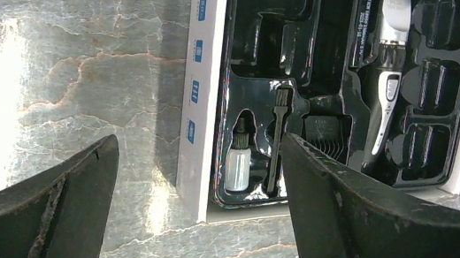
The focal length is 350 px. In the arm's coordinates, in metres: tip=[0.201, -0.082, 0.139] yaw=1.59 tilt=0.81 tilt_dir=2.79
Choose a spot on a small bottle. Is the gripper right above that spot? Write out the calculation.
Small bottle: at (240, 152)
Where the gripper would land: (142, 102)
Offset right in the image ≈ 0.060 m
Offset up in the image ≈ -0.034 m
Image right, in the arm's axes = (cos(yaw), sin(yaw)) = (cos(1.59), sin(1.59)) = (-0.019, 1.000)
Image up, in the arm's axes = (-sin(yaw), cos(yaw)) = (-1.000, -0.019)
Move = offset right · image right + offset up · image up = 0.060 · (-0.019, 1.000) + (-0.034) · (-1.000, -0.019) = (0.033, 0.061) m
Goal = tip + move = (0.201, -0.082) + (0.033, 0.061) = (0.234, -0.021) m
Distance to move = √(0.033² + 0.061²) = 0.069 m
Lined up (within 0.02 m)? 0.069 ≥ 0.02, so no
